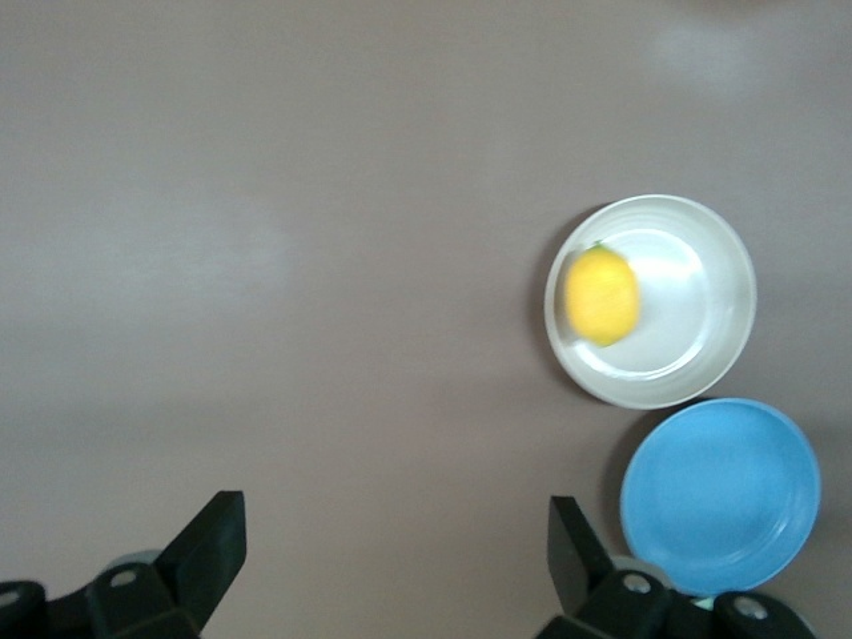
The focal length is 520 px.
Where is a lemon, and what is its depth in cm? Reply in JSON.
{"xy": [602, 286], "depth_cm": 43.2}
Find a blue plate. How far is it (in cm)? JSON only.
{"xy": [720, 491], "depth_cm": 51.0}
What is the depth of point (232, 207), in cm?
46.8
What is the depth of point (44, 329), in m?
0.47
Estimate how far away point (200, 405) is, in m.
0.48
